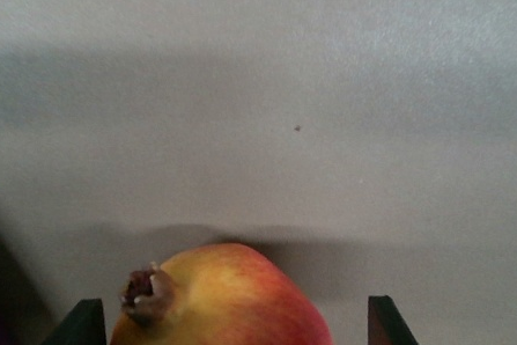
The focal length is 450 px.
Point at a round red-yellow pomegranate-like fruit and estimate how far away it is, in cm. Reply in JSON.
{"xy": [219, 338], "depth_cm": 13.0}
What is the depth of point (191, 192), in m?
0.185
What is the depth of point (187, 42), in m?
0.174
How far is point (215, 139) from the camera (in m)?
0.181
